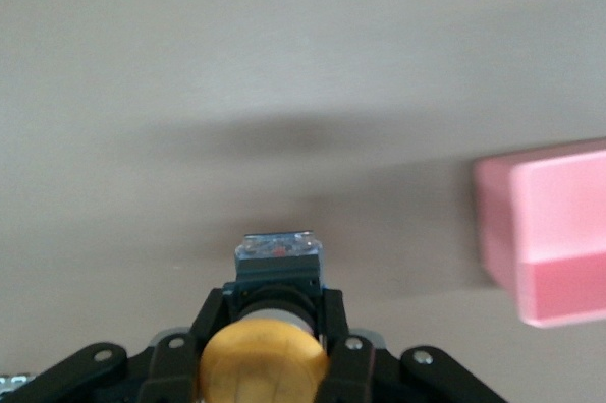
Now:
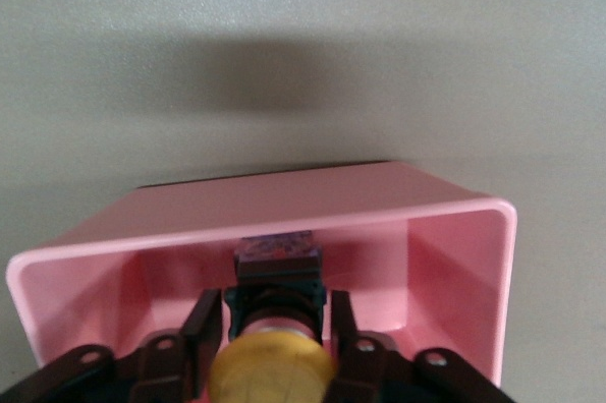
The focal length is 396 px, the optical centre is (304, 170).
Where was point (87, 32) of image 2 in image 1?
[459, 72]
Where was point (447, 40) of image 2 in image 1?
out of view
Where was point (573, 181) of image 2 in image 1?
out of view
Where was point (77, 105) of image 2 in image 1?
[450, 111]
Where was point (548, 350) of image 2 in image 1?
out of view
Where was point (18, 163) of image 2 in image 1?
[416, 145]
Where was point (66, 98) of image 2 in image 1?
[445, 108]
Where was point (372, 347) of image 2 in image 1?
on the gripper
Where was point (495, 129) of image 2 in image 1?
out of view
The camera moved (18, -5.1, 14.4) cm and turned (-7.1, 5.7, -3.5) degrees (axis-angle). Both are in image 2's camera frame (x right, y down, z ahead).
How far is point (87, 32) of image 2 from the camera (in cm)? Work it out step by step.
Match in image 1: (459, 72)
Lens distortion: small
Without the rotation = (459, 72) rotated by (7.1, -5.7, 3.5) degrees = (427, 31)
Disparity in x = 427 - 87 = 340 px
Pixels from centre = 427 - 304 = 123 px
Depth = (focal length · move right - pixels from centre · move ahead) / disparity = (396 · 18 - 123 · 14.4) / 340 = (7128 - 1771.2) / 340 = 5356.8 / 340 = 15.8 cm
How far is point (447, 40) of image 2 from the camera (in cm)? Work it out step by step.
Match in image 1: out of view, so can't triangulate
Depth ≈ 17.1 cm
